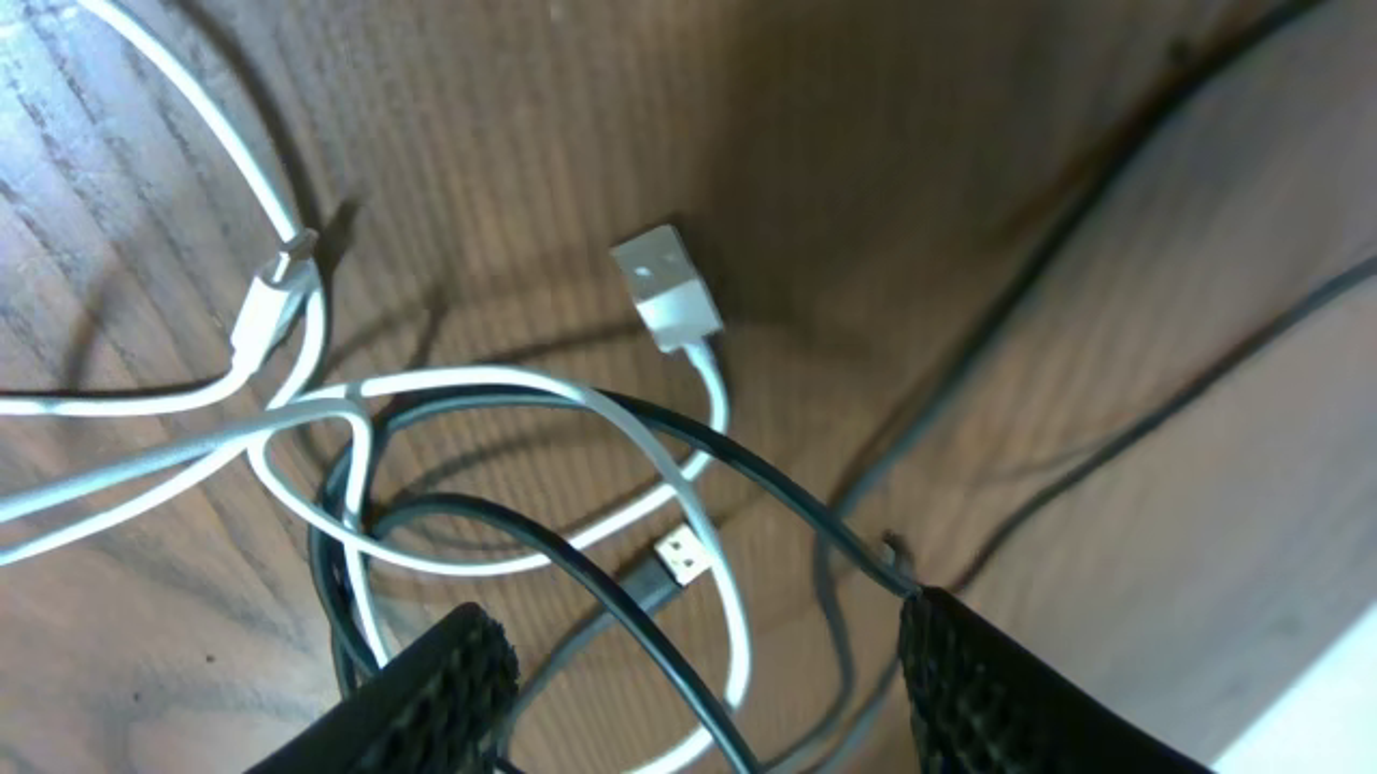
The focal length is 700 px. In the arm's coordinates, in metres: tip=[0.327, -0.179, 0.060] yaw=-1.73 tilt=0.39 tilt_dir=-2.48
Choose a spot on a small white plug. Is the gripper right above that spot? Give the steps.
Small white plug: pixel (672, 297)
Where the gripper would land: (594, 336)
Error right in the image ~ 0.017 m
Error up in the image ~ 0.010 m
Image right, in the arm's axes = (cos(yaw), sin(yaw)) = (cos(-1.73), sin(-1.73)) = (-0.159, -0.987)
Image up, in the arm's axes = (-sin(yaw), cos(yaw)) = (0.987, -0.159)
Move = error right * image right + error up * image up = 0.017 * (-0.159, -0.987) + 0.010 * (0.987, -0.159) = (0.007, -0.018) m
Target = tip + move = (0.327, -0.179) + (0.007, -0.018) = (0.334, -0.197) m
Length of the move = sqrt(0.007**2 + (-0.018)**2) = 0.019 m
Lined up (within 0.02 m)? 0.019 < 0.02, so yes
